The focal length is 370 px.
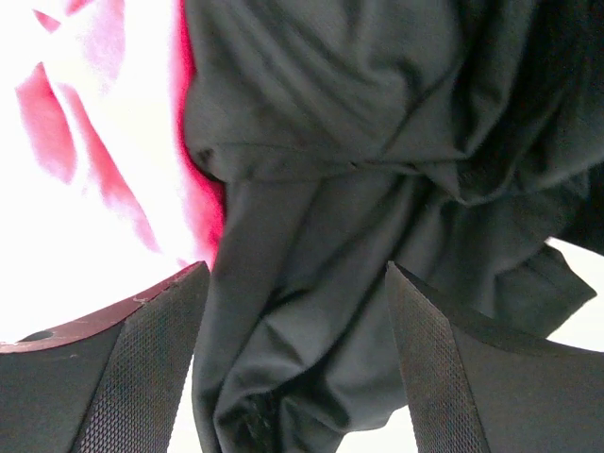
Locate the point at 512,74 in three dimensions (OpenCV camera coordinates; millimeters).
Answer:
(76, -56, 138)

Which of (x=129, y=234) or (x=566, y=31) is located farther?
(x=129, y=234)

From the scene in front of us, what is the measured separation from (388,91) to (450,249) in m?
0.089

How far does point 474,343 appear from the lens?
7.2 cm

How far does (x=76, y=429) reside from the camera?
0.227 ft

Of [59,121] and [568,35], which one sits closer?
[568,35]

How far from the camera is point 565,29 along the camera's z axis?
139 mm

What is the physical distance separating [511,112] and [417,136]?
0.042 m

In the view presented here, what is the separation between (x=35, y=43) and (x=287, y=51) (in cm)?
12.8

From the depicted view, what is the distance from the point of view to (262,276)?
16.9 centimetres

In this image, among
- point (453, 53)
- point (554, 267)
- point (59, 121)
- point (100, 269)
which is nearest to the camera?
point (453, 53)

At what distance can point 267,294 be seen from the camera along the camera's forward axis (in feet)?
0.570

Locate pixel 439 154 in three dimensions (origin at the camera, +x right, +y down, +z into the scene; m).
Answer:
(0.051, -0.028, 0.147)

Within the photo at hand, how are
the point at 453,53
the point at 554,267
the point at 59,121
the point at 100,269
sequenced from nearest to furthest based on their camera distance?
the point at 453,53, the point at 59,121, the point at 554,267, the point at 100,269

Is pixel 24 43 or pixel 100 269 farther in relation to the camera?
pixel 100 269

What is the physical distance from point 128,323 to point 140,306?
0.039ft

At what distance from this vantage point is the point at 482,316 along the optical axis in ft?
0.304

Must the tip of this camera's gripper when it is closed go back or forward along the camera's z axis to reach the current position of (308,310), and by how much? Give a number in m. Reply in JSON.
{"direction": "forward", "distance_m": 0.032}

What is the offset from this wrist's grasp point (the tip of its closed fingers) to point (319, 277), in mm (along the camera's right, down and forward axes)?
(10, 7, 32)

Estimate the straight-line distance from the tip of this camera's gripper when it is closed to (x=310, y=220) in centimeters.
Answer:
3.2

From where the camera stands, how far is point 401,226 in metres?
0.177

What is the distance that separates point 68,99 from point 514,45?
0.599 ft

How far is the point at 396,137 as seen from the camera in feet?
0.471

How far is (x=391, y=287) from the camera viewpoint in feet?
0.462

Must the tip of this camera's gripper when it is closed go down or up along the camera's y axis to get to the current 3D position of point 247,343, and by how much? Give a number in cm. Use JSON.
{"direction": "down", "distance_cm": 3.8}

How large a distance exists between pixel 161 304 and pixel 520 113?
0.150 meters

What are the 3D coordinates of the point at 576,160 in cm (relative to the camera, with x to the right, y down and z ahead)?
(10.1, -2.4, 13.9)
